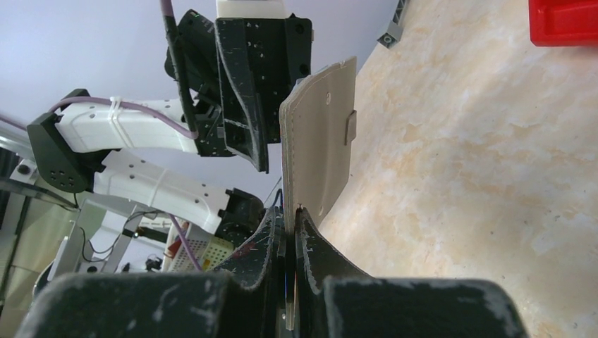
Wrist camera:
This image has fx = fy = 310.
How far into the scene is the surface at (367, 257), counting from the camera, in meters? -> around 0.37 m
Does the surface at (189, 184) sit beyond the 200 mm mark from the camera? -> yes
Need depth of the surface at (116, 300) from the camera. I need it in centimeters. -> around 3 cm
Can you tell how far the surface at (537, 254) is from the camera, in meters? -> around 0.21 m
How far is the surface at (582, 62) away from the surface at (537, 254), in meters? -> around 0.16 m
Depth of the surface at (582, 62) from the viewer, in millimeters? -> around 235 mm
